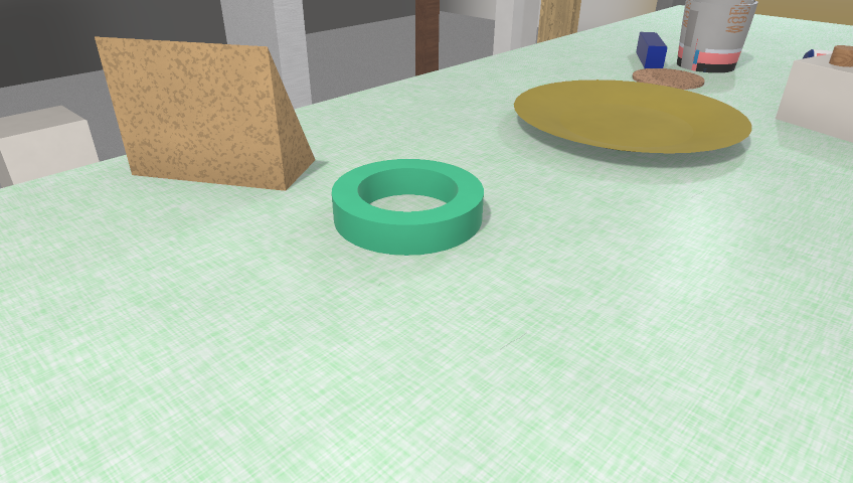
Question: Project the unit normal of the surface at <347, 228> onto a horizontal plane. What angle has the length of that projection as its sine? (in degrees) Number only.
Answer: 90

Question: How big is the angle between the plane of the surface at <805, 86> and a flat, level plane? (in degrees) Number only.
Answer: 90

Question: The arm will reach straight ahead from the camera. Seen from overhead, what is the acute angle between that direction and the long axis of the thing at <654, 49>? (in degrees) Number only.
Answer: 10

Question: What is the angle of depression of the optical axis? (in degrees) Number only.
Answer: 31

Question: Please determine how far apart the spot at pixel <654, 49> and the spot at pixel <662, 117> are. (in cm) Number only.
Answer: 24

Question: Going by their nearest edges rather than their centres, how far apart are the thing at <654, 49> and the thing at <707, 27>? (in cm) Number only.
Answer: 2

